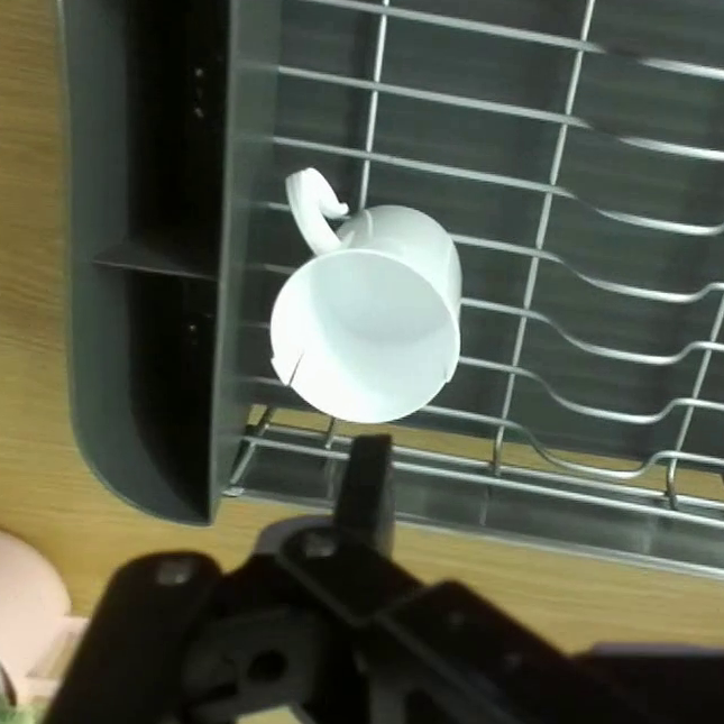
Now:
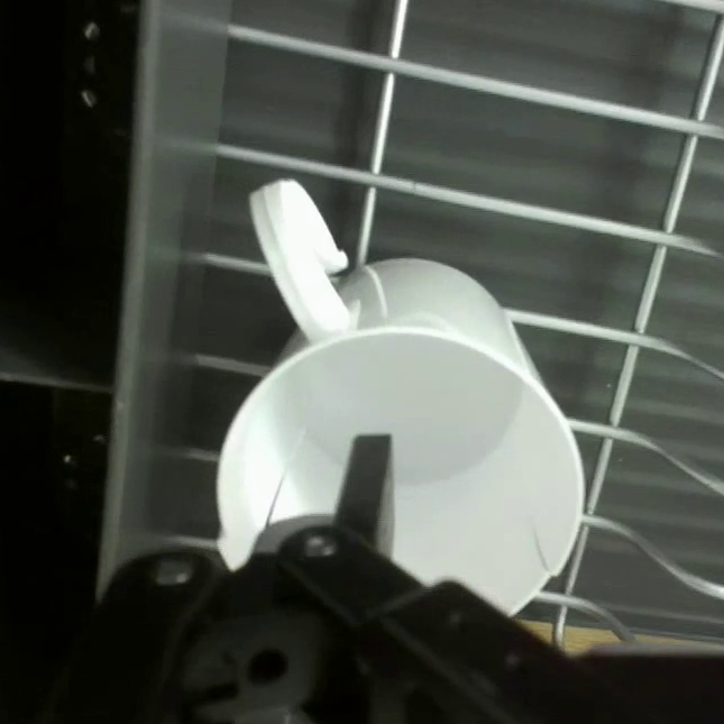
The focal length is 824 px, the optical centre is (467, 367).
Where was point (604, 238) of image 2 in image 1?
[513, 188]
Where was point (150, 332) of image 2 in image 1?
[237, 249]
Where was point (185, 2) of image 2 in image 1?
[249, 91]
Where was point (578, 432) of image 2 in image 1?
[504, 312]
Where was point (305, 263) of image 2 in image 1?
[313, 213]
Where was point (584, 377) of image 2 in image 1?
[506, 277]
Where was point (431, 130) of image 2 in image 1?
[401, 123]
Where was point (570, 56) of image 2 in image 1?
[483, 76]
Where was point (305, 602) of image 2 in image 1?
on the gripper
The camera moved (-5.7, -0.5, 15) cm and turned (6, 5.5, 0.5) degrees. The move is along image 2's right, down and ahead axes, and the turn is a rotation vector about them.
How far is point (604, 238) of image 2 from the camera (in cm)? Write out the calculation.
Same point in image 1: (513, 188)
Lens distortion: small
With the camera's turn undone = (513, 188) rotated by (-6, -5.5, -0.5) degrees = (432, 277)
Disparity in x = 432 - 604 = -172 px
Pixels from centre = 432 - 467 = -35 px
Depth = (focal length * move right - pixels from centre * move ahead) / disparity = (824 * (-5.7) - (-35) * 15) / (-172) = (-4696.8 - (-525)) / (-172) = -4171.8 / (-172) = 24.3 cm
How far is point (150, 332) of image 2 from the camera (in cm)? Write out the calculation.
Same point in image 1: (237, 249)
Lens distortion: small
With the camera's turn undone = (237, 249) rotated by (-6, -5.5, -0.5) degrees = (151, 336)
Disparity in y = 336 - 332 = 4 px, too small to triangulate
Depth ~ 14.8 cm
